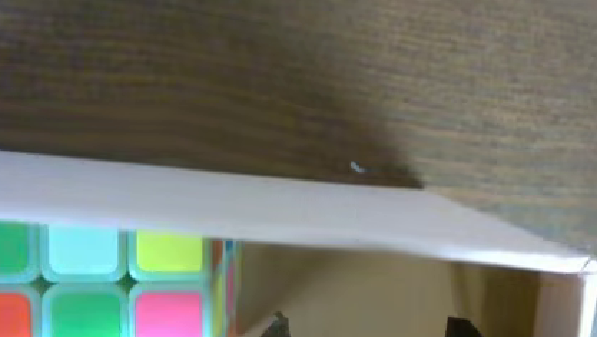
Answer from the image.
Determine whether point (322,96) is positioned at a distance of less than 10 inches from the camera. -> Yes.
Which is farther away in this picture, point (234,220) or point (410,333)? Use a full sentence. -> As for point (234,220) and point (410,333), the farther away is point (410,333).
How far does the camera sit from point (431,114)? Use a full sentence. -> In camera coordinates, point (431,114) has a depth of 6.5 inches.
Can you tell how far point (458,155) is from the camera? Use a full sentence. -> The distance from the camera to point (458,155) is 6.5 inches.
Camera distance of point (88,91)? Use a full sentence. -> The distance from the camera to point (88,91) is 6.6 inches.
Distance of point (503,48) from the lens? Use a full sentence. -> From the viewpoint of this photo, point (503,48) is 6.4 inches away.
